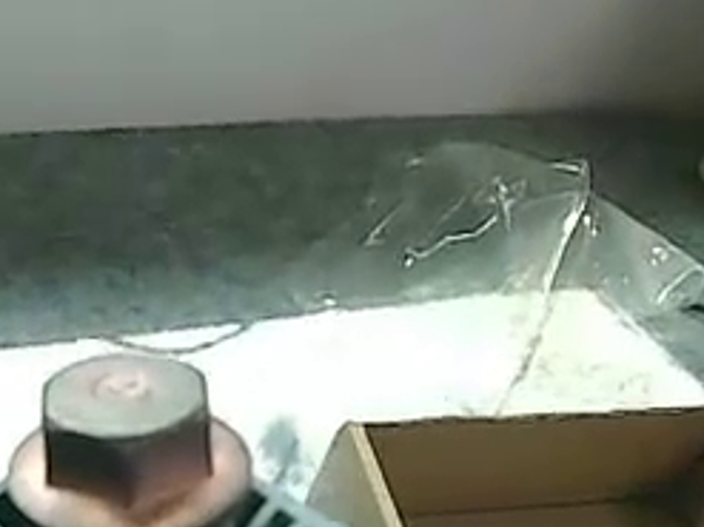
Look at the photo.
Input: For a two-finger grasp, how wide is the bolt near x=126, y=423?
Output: 0.6 inches
